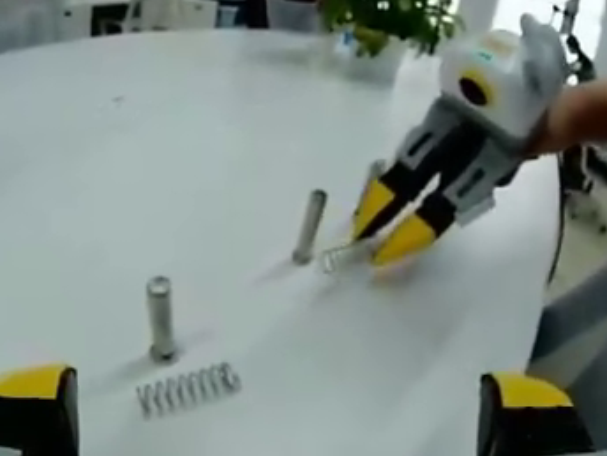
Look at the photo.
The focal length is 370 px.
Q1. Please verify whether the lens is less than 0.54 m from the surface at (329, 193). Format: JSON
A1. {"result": true}

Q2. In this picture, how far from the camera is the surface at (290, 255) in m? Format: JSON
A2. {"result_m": 0.288}

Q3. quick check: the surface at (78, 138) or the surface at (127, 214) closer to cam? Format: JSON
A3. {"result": "surface at (127, 214)"}

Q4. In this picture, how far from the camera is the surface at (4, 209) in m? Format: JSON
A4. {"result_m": 0.251}

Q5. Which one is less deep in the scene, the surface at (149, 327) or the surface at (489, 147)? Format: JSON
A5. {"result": "surface at (149, 327)"}

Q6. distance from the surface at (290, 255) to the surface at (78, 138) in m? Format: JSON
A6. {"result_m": 0.295}

